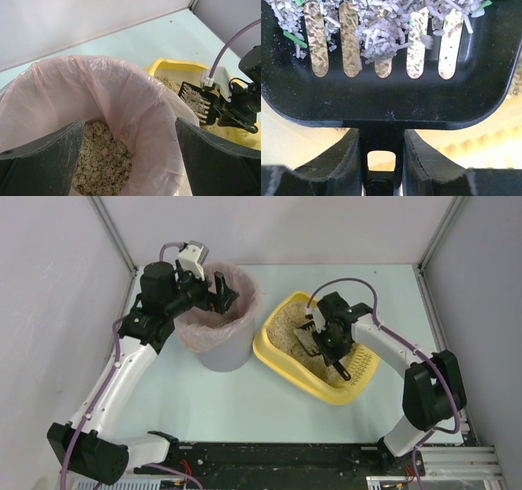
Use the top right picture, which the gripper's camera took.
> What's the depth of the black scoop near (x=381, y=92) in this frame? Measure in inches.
4.8
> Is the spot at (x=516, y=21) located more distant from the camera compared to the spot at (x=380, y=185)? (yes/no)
no
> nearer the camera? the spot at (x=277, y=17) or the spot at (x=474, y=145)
spot at (x=277, y=17)
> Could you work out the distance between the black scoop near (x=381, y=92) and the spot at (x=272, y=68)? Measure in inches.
2.2
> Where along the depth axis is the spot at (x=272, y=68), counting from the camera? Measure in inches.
4.4
